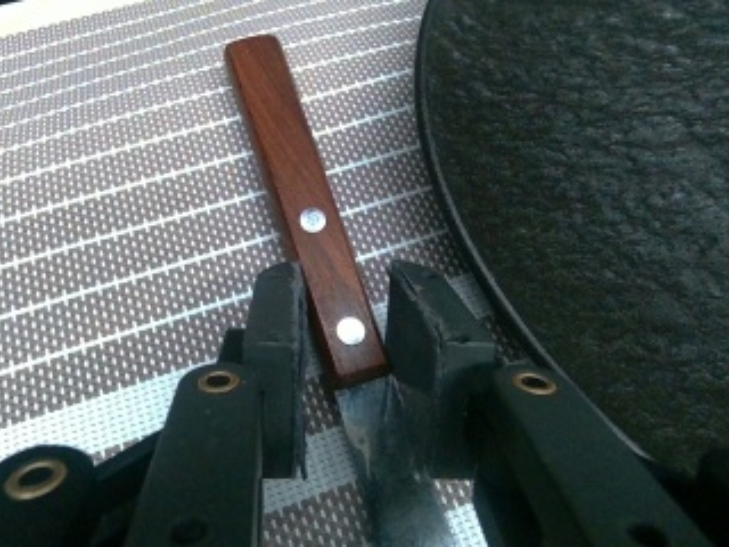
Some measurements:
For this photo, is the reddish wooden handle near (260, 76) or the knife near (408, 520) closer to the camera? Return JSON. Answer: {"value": "knife"}
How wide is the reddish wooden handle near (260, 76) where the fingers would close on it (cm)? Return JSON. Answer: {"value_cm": 1.1}
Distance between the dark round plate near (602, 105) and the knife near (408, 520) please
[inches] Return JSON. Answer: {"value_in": 4.3}
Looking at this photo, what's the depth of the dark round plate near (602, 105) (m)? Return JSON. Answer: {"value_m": 0.123}
